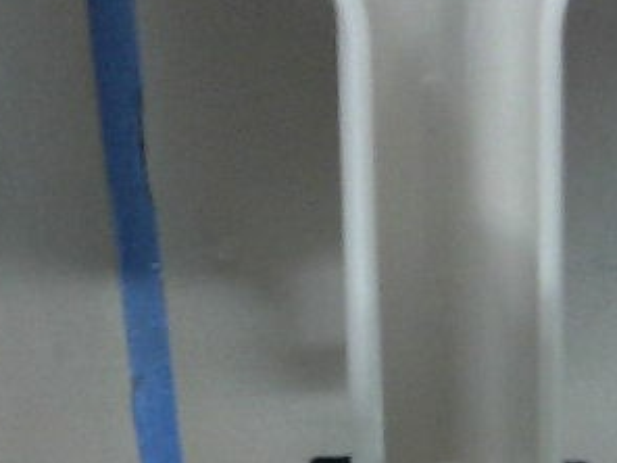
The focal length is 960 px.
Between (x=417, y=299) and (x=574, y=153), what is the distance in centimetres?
8.7

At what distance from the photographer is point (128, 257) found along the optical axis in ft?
0.734

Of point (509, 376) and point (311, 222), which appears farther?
point (311, 222)

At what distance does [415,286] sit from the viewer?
6.04 inches

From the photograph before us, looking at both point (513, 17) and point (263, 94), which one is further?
point (263, 94)

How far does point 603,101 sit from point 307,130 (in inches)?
2.69

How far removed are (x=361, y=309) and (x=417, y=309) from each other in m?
0.013

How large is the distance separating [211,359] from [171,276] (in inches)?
0.86

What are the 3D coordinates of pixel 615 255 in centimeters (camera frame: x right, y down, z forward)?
(7.3, 0.6, 22.7)

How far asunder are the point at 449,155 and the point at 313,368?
9.1cm

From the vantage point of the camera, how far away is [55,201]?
0.221 metres

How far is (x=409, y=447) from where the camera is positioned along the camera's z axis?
5.96 inches

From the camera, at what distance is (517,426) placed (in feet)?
0.480

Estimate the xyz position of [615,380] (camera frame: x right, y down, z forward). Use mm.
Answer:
(76, 37, 231)

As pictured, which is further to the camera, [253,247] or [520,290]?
[253,247]

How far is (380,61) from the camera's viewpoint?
0.151 m

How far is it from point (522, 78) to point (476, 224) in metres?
0.023

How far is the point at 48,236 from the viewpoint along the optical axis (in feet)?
0.729

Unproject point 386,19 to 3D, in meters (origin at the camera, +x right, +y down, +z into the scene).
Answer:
(0.012, -0.032, 0.150)

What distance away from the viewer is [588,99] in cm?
22.1

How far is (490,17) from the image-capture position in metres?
0.148
